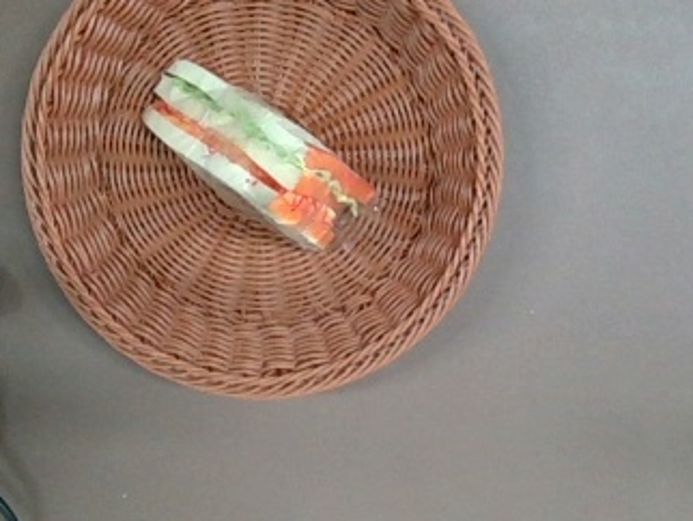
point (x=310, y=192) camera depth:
45.1 cm
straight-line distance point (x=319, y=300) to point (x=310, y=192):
12.7 cm
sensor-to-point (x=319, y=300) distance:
56.1 cm
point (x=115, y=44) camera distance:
52.1 cm
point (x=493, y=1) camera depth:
55.0 cm
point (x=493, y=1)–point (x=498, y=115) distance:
9.2 cm
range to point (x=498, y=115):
50.6 cm
